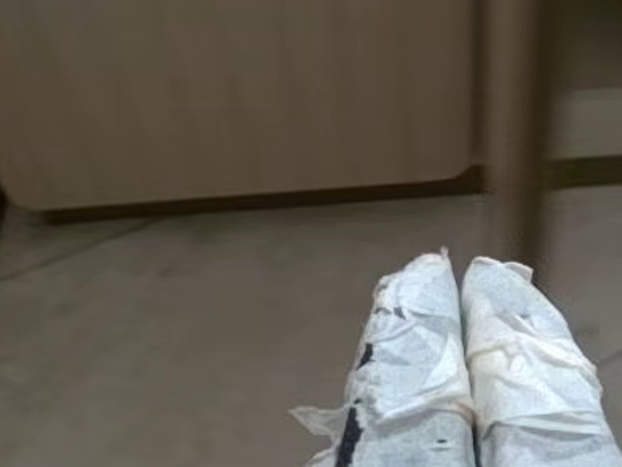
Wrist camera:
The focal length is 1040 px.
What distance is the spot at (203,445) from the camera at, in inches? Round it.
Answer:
About 33 in from the camera.
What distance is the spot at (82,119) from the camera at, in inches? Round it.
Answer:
About 35 in from the camera.
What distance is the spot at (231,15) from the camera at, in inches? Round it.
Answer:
About 32 in from the camera.
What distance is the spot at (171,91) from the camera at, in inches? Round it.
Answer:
About 34 in from the camera.
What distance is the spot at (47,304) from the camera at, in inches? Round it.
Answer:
About 38 in from the camera.
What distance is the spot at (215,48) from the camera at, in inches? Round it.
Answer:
About 33 in from the camera.
